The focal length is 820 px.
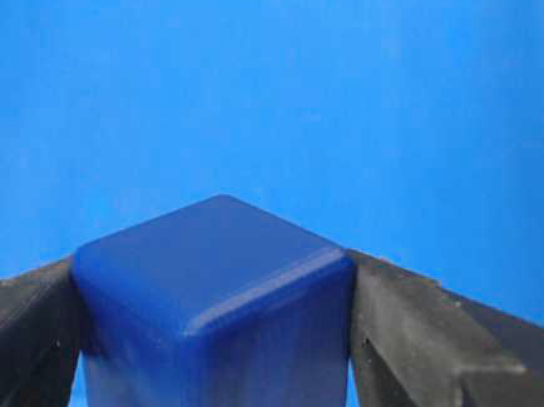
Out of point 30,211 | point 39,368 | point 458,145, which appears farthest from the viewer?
point 458,145

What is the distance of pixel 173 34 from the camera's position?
1.347 feet

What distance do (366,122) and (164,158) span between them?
102 millimetres

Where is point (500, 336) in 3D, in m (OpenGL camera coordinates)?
(0.028, -0.017, -0.103)

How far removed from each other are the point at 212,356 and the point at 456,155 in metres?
0.305

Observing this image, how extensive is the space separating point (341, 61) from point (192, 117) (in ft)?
0.272

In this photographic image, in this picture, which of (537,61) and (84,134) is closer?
(84,134)

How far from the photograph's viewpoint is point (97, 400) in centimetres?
15.8

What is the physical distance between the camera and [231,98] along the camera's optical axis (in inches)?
15.88

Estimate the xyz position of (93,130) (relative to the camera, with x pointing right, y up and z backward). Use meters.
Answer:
(-0.085, 0.035, -0.385)

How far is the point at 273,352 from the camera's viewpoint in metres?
0.138

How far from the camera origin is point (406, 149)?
1.342 ft

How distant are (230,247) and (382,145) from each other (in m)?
0.269

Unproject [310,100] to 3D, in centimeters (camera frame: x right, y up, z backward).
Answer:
(1.9, 5.1, -41.0)

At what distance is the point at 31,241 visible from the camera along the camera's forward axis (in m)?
0.361

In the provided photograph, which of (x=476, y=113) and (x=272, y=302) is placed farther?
(x=476, y=113)

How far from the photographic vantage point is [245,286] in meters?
0.134

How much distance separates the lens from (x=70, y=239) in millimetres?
364

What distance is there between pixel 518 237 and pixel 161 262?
29.4 centimetres

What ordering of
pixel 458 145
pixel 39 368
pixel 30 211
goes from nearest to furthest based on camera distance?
pixel 39 368 → pixel 30 211 → pixel 458 145

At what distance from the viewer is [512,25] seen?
443 mm

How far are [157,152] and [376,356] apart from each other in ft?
0.893

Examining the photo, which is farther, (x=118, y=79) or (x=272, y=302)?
(x=118, y=79)
